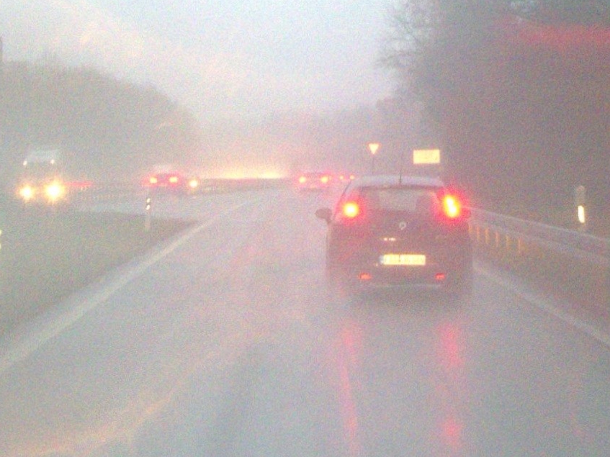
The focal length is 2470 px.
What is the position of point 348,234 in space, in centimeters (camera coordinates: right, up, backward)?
(49, -6, -2734)

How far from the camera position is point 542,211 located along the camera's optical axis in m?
29.9

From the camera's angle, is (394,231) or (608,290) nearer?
(394,231)

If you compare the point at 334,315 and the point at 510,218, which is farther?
the point at 510,218

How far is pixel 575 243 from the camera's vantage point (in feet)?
98.1

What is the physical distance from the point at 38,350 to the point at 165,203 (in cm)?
3677

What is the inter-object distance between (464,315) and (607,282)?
3.16m

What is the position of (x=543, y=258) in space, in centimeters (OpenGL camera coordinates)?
(291, -36, -3012)

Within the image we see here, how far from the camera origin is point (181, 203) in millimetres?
57389

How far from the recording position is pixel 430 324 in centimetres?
2733

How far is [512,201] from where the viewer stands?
98.6 ft

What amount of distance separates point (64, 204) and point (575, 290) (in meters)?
6.73

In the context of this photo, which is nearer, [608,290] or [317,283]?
[317,283]

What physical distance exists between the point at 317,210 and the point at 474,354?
2.36 m

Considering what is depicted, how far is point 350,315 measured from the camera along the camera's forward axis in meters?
27.4

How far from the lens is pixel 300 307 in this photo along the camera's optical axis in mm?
27395

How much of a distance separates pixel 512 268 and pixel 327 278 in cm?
206

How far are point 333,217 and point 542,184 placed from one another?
12.0 feet

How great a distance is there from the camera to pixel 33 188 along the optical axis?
89.5ft

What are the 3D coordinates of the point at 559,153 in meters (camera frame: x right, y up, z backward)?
(3.09, 0.91, -29.95)

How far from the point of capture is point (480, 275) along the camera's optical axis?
27.3m
